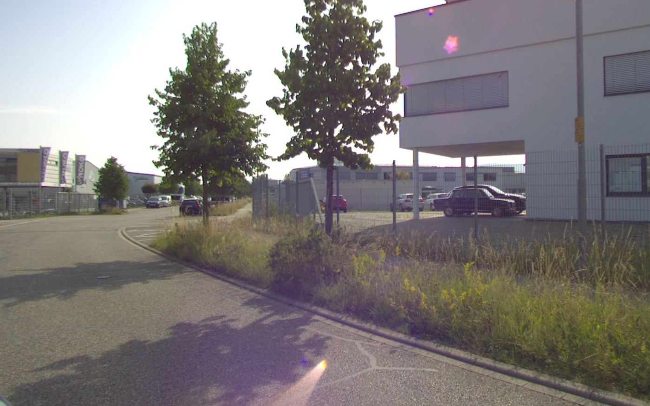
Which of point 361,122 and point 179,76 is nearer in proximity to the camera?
point 361,122

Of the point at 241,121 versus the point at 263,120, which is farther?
the point at 263,120

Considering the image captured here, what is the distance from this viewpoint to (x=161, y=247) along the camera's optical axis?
13.0 meters

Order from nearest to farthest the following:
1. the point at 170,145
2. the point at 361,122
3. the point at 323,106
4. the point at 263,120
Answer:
the point at 323,106 < the point at 361,122 < the point at 170,145 < the point at 263,120

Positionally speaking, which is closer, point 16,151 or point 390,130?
point 390,130

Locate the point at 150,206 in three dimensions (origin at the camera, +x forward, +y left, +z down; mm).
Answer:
(69774, 25078, 327)

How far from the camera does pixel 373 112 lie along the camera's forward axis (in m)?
7.50

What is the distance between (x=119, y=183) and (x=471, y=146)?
40180 millimetres

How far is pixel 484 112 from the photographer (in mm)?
20101

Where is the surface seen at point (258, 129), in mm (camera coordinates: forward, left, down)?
(11889, 1674, -1819)

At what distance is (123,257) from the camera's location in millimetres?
11993

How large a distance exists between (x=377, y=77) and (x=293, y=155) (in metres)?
1.99

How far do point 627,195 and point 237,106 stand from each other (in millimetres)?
14984

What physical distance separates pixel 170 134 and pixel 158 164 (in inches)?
31.6

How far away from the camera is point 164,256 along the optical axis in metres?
11.9

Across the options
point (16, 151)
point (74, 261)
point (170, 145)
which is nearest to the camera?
point (74, 261)

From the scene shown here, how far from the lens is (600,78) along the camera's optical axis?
17305mm

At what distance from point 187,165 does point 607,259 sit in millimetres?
9354

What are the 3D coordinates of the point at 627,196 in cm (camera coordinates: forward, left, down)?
(1691, -1161, -20)

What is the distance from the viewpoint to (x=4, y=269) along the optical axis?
10.0 metres

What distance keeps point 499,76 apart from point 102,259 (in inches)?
657

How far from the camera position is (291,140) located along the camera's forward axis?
7.55 m

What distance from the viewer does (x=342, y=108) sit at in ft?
25.3
